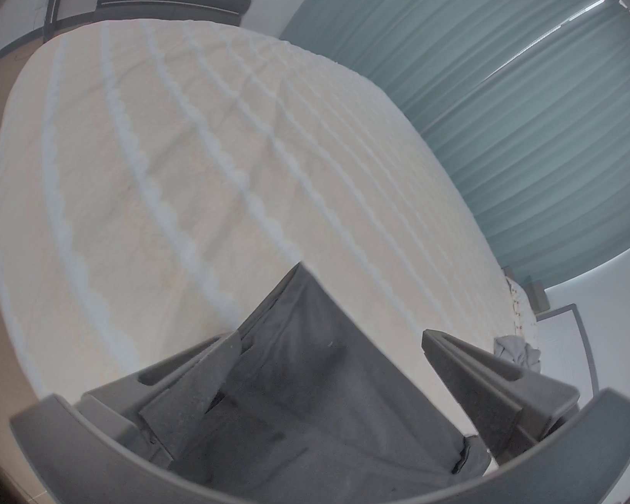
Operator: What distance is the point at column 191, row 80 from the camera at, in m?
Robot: 0.182
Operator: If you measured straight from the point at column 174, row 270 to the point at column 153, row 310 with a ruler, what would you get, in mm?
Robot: 31
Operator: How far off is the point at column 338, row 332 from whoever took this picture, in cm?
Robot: 18.1
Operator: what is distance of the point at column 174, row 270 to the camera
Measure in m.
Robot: 0.126
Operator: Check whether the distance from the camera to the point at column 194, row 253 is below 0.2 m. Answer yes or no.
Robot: Yes.
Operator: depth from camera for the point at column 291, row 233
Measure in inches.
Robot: 7.7
